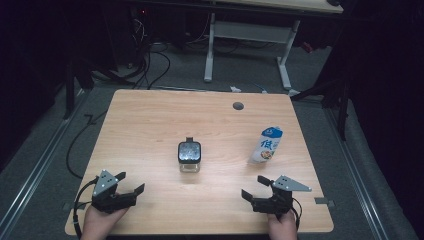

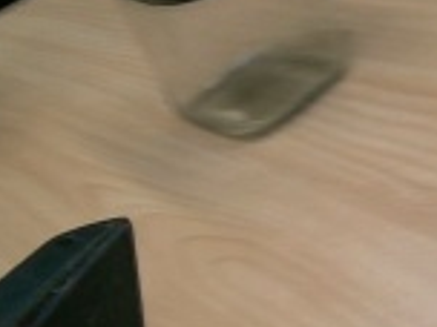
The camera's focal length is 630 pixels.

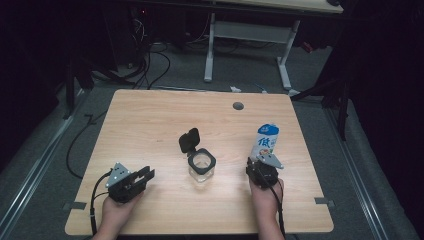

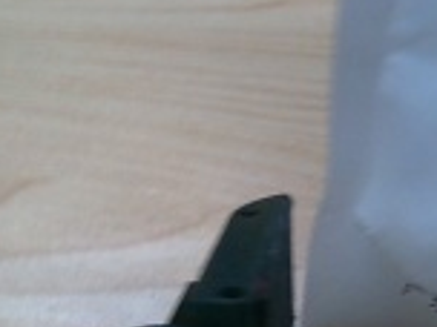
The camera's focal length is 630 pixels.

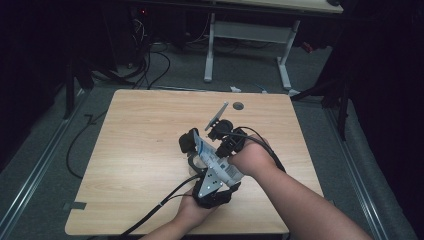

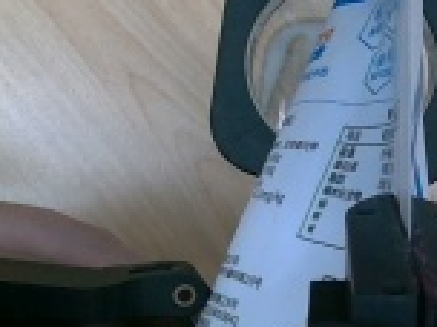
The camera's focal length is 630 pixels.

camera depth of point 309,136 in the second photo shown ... 261 mm.
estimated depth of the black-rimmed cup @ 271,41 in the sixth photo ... 190 mm.
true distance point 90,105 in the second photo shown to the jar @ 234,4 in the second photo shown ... 133 mm.
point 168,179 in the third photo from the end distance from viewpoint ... 175 mm.
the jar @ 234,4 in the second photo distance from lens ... 250 mm.
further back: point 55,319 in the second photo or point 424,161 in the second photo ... Point 424,161 in the second photo.
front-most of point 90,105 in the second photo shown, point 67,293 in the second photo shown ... Point 67,293 in the second photo shown.
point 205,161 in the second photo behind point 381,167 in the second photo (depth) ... 45 mm.
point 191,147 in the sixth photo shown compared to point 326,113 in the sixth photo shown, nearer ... Point 326,113 in the sixth photo shown.
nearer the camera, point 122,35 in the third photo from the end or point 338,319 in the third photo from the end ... Point 338,319 in the third photo from the end.
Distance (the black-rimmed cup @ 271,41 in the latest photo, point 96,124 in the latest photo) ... 116 mm.
